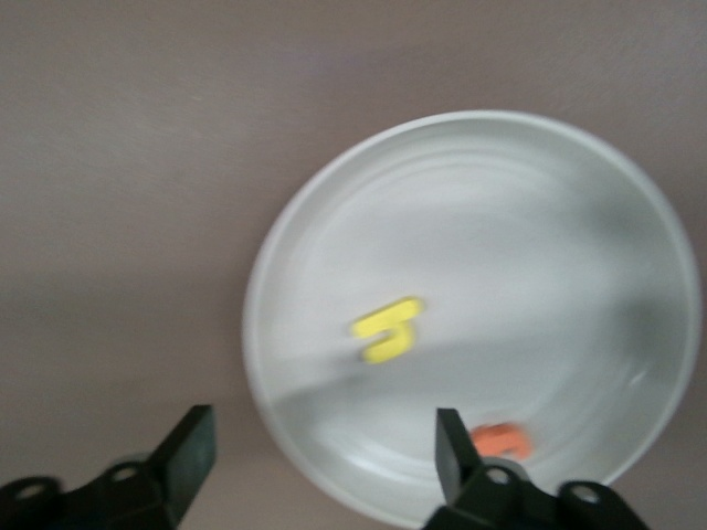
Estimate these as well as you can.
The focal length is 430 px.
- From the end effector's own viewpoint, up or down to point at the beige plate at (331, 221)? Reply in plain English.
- In image space, the end effector points at the beige plate at (331, 221) after moving up.
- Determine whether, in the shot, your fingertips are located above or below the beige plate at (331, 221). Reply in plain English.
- The fingertips appear below the beige plate at (331, 221) in the shot.
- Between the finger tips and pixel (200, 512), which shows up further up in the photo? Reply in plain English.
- In the photo, the finger tips appear further up.
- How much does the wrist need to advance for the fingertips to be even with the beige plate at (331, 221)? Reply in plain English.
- Counting only the direction the gripper points, the beige plate at (331, 221) is ahead of the jaw tips by 3.8 centimetres.
